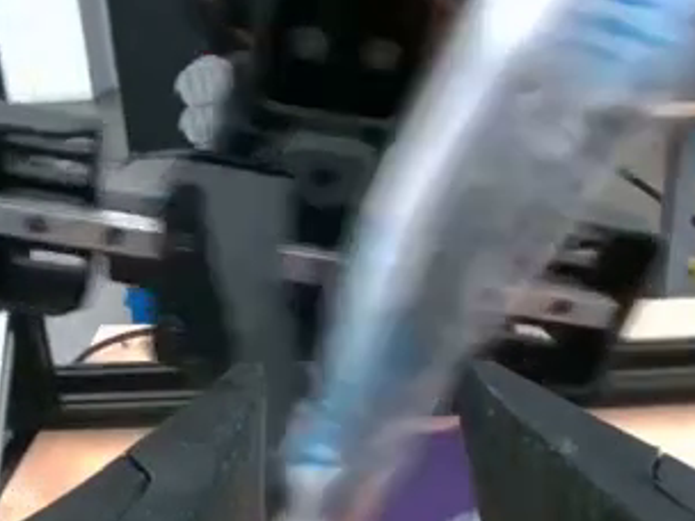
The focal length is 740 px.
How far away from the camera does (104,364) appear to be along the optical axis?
637 mm

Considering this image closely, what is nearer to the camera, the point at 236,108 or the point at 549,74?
the point at 549,74

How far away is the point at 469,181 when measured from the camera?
97mm

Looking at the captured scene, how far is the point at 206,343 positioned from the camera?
0.564ft

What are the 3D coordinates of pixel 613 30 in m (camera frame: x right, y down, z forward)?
(0.031, -0.027, 0.088)

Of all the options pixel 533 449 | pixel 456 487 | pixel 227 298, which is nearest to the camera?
pixel 533 449

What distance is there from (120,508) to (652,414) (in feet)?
1.91

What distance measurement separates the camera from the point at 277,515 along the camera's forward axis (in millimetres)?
127

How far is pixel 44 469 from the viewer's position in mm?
532

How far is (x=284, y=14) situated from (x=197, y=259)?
64 millimetres

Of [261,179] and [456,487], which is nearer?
[261,179]

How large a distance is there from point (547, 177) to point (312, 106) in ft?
0.35

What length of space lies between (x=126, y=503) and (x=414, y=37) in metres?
0.15

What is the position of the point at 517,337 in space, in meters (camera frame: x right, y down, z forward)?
(0.047, 0.021, 0.209)

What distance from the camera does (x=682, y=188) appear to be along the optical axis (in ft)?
8.09

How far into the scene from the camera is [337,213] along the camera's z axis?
0.19 meters

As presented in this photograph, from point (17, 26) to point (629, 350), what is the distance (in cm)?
513.3

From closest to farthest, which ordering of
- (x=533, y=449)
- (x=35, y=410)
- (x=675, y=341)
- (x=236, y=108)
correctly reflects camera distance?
(x=533, y=449), (x=236, y=108), (x=35, y=410), (x=675, y=341)

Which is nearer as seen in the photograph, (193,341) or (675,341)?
(193,341)

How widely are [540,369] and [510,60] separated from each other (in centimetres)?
14.3

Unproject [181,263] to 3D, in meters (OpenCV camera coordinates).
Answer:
(-0.039, 0.001, 0.172)

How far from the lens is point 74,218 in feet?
0.60

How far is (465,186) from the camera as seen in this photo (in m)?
0.10
